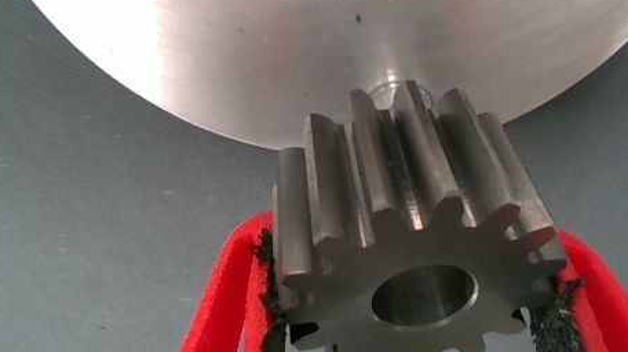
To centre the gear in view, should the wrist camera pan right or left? right
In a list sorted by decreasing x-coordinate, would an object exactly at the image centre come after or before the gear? after
